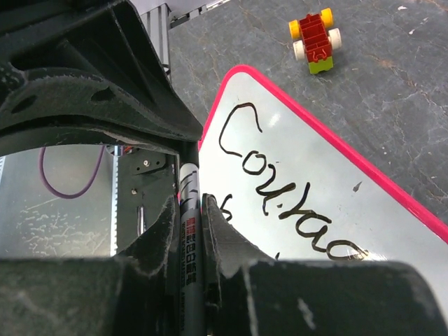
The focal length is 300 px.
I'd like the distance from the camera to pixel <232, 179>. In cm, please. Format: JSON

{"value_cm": 27.8}

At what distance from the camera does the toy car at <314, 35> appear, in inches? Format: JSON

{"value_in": 18.4}

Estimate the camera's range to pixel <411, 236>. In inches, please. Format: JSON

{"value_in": 6.8}

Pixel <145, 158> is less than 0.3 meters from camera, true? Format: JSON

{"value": false}

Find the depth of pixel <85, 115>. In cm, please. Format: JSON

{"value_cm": 10.7}

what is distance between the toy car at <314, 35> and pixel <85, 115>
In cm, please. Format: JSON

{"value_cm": 44.3}

